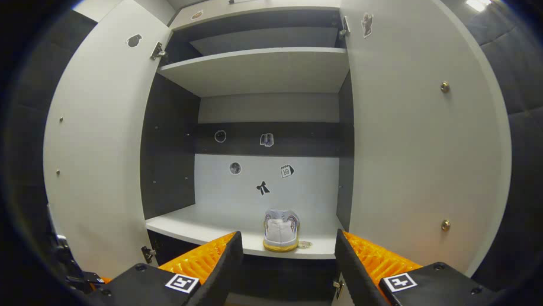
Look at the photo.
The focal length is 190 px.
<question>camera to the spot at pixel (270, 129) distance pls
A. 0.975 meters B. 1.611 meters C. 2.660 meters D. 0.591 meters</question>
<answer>D. 0.591 meters</answer>
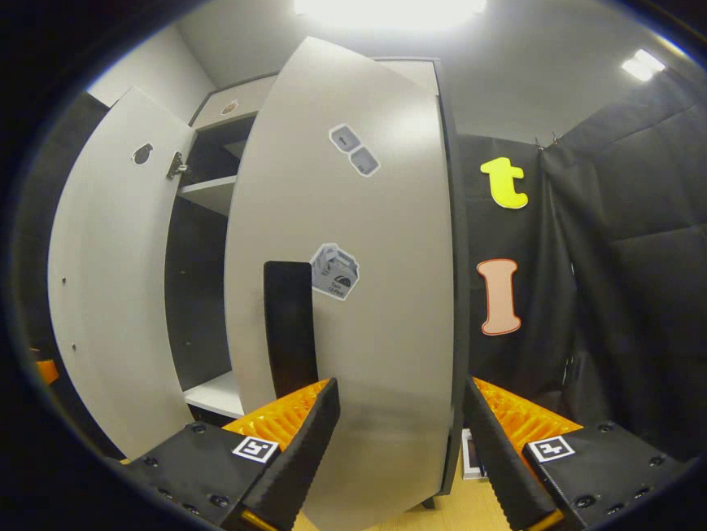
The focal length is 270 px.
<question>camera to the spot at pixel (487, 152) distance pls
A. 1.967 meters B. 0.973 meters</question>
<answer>B. 0.973 meters</answer>
